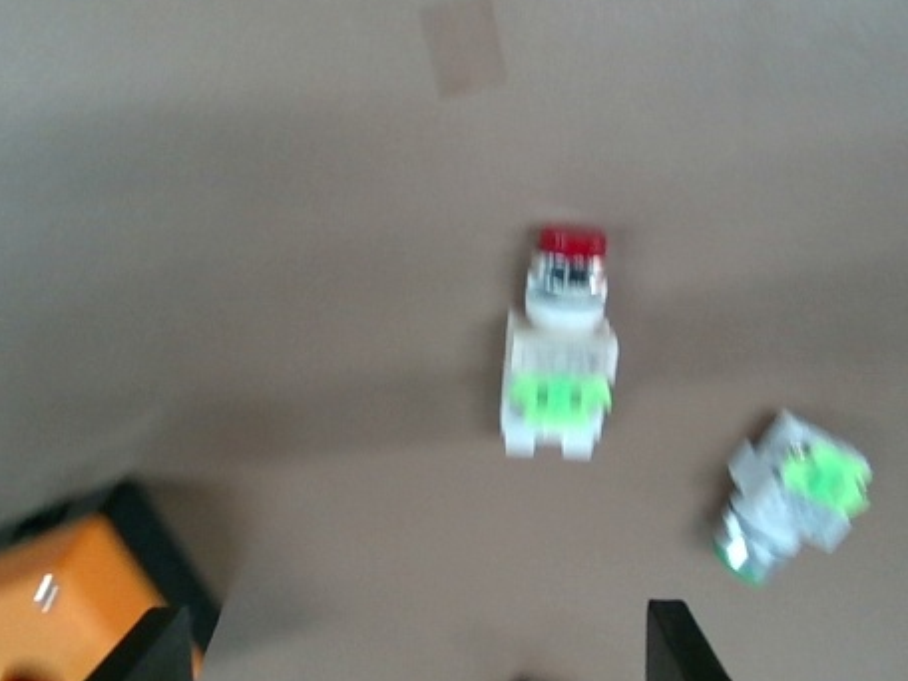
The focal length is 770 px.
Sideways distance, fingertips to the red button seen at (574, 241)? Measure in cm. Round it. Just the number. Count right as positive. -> 4
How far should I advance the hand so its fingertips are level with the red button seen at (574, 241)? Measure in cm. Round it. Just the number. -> 11
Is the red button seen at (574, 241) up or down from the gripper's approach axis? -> up
